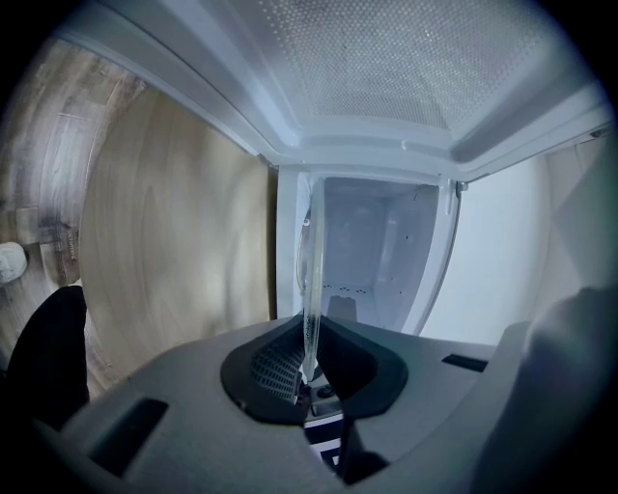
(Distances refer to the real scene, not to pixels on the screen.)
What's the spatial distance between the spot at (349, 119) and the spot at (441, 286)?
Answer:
Approx. 0.224 m
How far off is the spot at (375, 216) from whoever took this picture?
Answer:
Approx. 0.395 m
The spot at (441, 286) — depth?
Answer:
Approx. 0.155 m
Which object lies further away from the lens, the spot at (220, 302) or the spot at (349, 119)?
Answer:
The spot at (220, 302)
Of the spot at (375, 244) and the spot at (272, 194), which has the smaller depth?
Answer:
The spot at (272, 194)
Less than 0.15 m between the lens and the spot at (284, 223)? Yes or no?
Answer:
No
